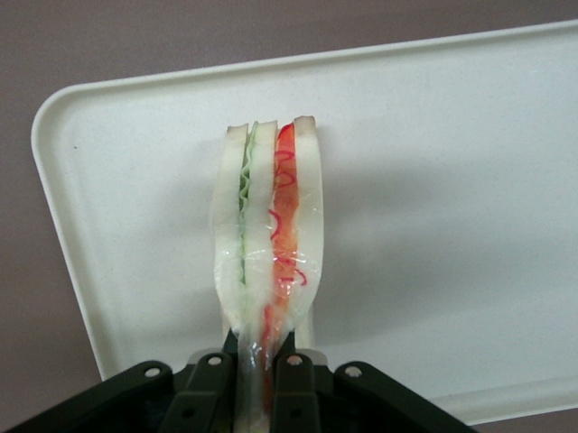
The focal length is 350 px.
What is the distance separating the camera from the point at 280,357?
4.66 inches

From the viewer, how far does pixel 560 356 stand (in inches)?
10.37

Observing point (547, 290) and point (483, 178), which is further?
point (547, 290)

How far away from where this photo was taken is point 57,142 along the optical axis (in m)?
0.206

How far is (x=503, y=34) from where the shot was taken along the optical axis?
8.19 inches

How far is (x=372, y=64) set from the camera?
208 millimetres

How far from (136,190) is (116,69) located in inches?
2.77

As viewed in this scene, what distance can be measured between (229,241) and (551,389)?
11.06 inches

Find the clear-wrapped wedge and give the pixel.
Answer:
[266,234]

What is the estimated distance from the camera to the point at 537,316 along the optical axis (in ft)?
0.835

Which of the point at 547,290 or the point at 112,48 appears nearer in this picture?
the point at 112,48

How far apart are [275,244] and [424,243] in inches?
5.07

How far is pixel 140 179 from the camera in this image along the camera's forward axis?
0.214 metres

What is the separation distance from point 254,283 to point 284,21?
0.152m

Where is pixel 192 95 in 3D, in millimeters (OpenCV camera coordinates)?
(-58, -74, 205)

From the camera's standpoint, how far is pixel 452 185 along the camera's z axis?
0.228 metres

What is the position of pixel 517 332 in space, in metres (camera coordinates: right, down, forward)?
(0.166, 0.082, 0.256)

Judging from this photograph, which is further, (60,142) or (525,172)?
(525,172)
